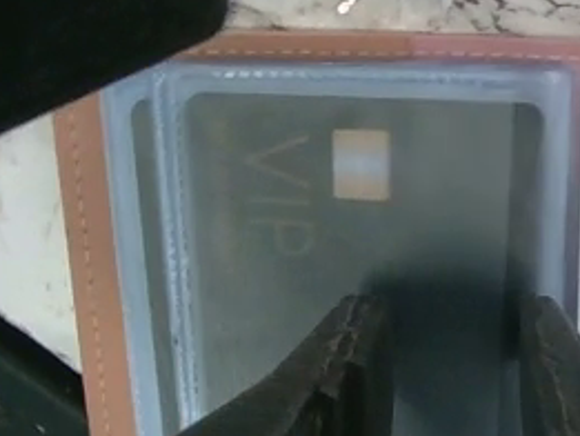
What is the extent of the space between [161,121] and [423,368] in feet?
0.187

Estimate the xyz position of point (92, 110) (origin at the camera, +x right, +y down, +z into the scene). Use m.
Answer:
(-0.031, -0.018, 0.168)

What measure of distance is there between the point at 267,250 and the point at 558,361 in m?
0.061

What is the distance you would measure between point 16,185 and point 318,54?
62 millimetres

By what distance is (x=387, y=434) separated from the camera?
0.478 ft

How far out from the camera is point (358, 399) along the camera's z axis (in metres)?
0.115

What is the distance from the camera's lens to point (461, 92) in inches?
5.59

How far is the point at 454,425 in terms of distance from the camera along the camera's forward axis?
0.154 m

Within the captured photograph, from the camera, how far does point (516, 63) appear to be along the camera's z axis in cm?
14.2

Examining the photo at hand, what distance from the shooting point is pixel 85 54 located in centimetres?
5.1

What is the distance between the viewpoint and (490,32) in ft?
0.473

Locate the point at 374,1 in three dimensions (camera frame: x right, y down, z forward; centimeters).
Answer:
(1.3, -3.4, 14.9)

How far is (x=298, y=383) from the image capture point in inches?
4.16

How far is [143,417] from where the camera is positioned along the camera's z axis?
179mm

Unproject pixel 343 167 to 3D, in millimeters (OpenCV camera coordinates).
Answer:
(9, -8, 150)
